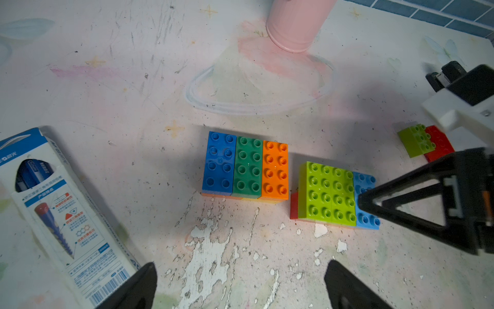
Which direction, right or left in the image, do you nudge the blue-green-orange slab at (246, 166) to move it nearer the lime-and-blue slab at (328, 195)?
right
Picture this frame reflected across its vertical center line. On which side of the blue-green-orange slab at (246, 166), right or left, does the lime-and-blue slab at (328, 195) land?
left
